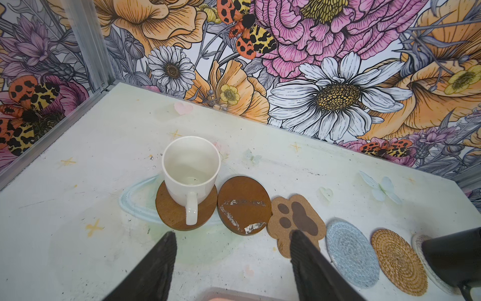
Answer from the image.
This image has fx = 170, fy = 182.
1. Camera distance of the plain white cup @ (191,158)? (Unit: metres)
Its depth is about 0.293 metres.
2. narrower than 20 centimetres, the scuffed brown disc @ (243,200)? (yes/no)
yes
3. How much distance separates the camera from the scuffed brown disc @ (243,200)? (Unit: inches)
The scuffed brown disc @ (243,200) sits about 13.1 inches away.
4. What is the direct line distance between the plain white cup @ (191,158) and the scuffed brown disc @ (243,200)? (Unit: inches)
I get 5.0 inches.
